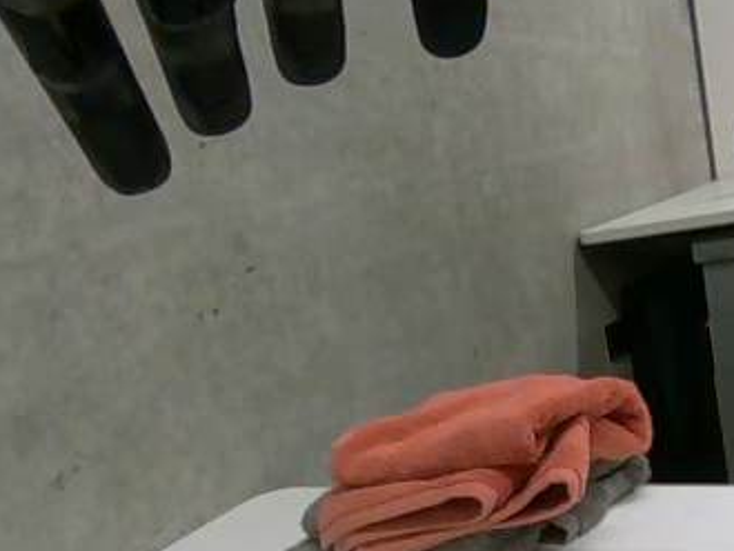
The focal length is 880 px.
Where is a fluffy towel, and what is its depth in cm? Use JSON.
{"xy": [497, 456], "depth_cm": 62.1}
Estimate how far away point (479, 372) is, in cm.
142.7
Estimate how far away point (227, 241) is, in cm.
96.3
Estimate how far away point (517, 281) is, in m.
1.549
